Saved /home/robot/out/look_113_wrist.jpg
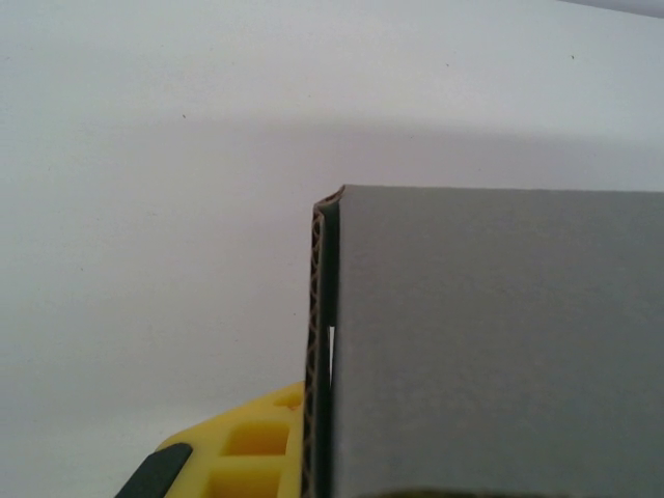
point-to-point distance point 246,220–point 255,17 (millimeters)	157
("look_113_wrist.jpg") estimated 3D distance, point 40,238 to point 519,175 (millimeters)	274
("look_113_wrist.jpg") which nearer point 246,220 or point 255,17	point 246,220
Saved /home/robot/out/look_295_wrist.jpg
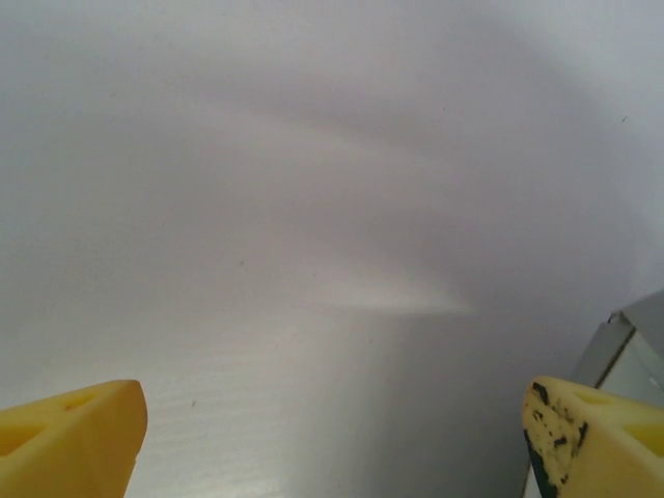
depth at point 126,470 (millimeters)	83
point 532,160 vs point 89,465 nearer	point 89,465
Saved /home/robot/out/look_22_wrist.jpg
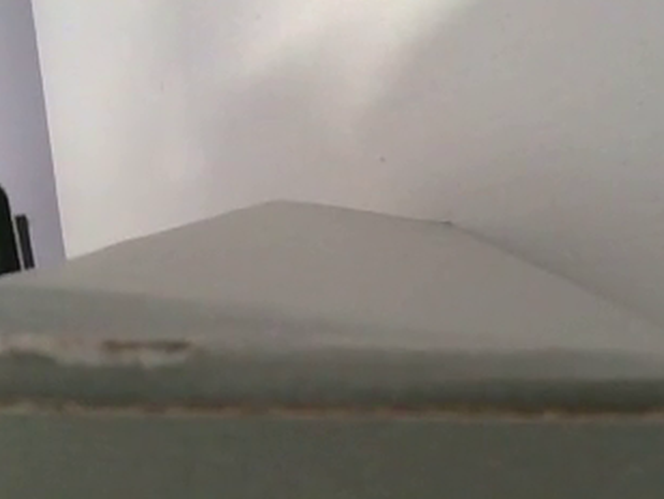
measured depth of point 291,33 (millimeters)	262
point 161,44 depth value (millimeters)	384
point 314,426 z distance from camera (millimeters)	46
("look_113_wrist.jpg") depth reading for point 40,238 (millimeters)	185
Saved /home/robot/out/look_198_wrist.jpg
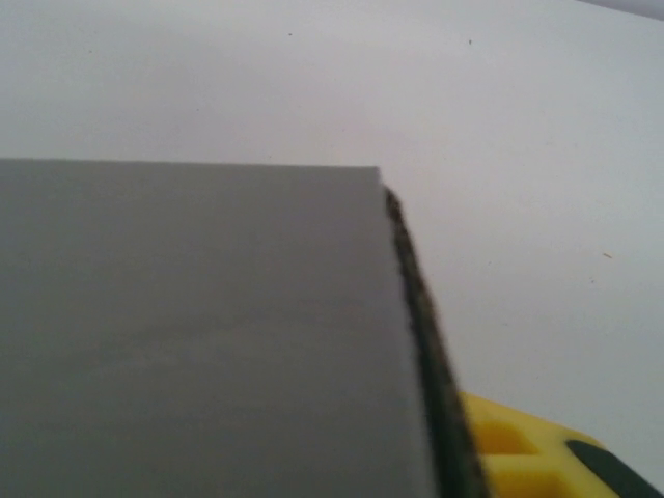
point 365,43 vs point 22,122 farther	point 365,43
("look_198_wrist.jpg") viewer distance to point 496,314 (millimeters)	211
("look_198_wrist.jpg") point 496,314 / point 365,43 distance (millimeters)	192
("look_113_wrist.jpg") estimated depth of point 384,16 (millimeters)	306
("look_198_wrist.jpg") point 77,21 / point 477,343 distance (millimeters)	289
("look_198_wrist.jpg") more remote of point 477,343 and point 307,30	point 307,30
